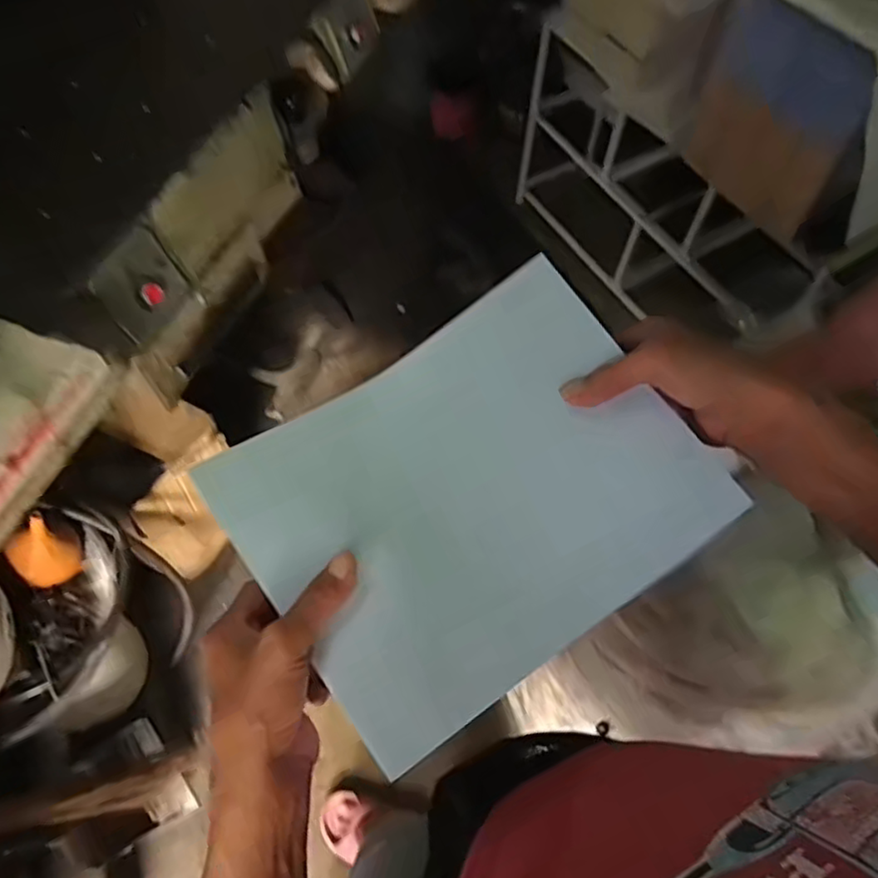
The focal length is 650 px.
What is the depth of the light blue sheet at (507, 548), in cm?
39.5
